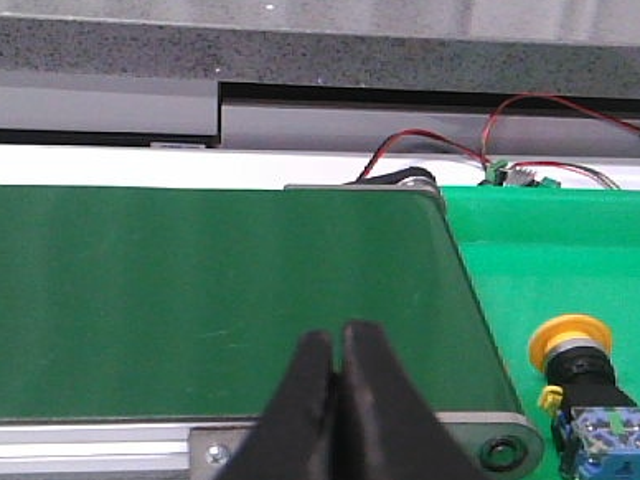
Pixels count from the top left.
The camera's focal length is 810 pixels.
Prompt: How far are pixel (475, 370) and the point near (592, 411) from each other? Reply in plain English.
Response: Approximately 0.070m.

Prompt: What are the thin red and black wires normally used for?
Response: Carrying electrical power or signals

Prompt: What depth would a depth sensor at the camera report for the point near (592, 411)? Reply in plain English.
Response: The point near (592, 411) sits about 0.331m away.

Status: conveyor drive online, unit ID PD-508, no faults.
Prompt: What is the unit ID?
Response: The unit ID is PD-508.

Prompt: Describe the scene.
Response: A dark green conveyor belt with a metal frame fills the left and centre, with a bright green surface to its right. A device with a yellow-orange round top and a blue-green patterned box is at the lower right, and red and black wires run behind the belt. Dark gripper fingers show at the bottom, and a grey speckled ledge runs along the top.

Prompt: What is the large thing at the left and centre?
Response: A dark green conveyor belt

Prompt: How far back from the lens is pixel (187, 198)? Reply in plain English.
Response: Around 0.380m.

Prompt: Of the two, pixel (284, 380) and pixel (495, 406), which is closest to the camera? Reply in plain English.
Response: Looks like pixel (284, 380).

